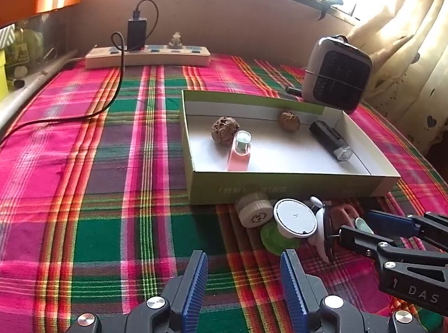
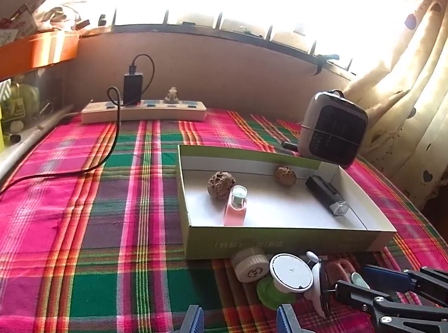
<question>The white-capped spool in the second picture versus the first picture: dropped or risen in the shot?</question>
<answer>Dropped.</answer>
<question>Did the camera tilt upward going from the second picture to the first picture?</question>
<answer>No.</answer>
